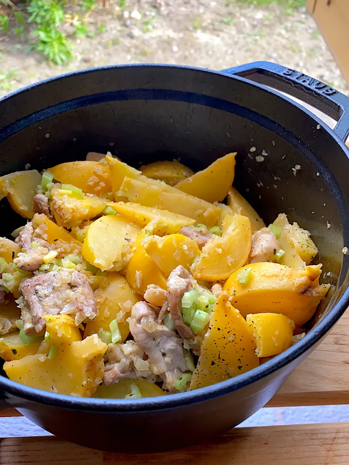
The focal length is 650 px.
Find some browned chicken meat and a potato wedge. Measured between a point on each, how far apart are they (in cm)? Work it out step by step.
Browned chicken meat: at (157, 342), depth: about 38.4 cm
Potato wedge: at (277, 290), depth: about 39.4 cm
Difference across the image: about 7.8 cm
Depth difference = 39.4 - 38.4 = 1.0 cm
Total distance = sqrt(difference across the image^2 + depth difference^2) = sqrt(7.8^2 + 1.0^2) = 7.9 cm
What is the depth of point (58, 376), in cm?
36.3
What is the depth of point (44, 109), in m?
0.453
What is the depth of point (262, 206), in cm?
49.3
